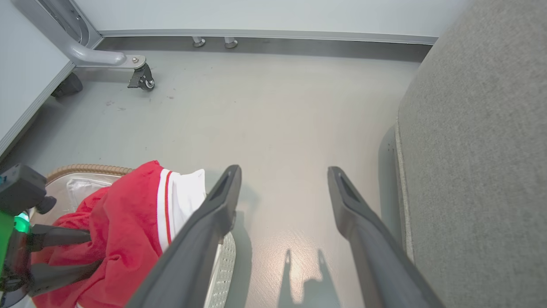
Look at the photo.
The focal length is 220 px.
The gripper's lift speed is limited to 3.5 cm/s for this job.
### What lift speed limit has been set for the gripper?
The lift speed limit is 3.5 cm/s.

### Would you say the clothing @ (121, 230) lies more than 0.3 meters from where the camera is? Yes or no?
No

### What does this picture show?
Two dark gripper fingers reach over a pale floor, with another gripper holding cloth in a basket on the left and a grey upholstered piece on the right.

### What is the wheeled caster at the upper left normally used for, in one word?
Rolling

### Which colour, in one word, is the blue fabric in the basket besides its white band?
Red

